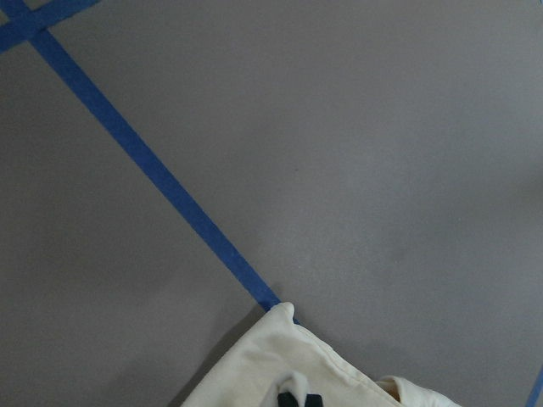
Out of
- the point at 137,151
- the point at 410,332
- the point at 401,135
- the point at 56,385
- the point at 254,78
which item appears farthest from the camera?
the point at 401,135

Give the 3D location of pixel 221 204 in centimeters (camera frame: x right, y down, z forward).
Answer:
(-2.7, -0.1, 20.8)

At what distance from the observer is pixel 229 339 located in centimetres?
20.1

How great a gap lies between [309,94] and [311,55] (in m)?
0.03

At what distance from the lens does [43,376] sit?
16.4 cm

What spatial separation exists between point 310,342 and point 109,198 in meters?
0.12

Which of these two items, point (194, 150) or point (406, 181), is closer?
point (194, 150)

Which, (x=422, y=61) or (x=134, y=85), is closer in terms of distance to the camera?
(x=134, y=85)

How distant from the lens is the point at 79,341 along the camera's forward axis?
0.17m

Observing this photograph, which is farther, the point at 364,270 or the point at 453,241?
the point at 453,241

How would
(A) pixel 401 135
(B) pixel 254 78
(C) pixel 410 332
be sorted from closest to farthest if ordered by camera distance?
(B) pixel 254 78, (C) pixel 410 332, (A) pixel 401 135

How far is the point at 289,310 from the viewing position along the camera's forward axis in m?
0.21

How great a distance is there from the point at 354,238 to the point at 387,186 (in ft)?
0.15

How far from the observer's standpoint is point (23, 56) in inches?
6.86

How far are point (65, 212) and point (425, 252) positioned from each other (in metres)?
0.22

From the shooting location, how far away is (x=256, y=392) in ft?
0.65

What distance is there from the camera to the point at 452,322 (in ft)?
0.90

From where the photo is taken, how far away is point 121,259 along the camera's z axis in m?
0.18

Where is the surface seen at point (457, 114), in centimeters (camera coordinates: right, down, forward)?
(14.3, -7.0, 30.4)

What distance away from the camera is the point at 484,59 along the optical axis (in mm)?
328

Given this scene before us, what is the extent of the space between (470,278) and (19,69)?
11.99 inches

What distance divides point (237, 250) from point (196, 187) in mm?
39

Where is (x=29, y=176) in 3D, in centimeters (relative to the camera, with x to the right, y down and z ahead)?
(-10.5, -1.3, 17.0)
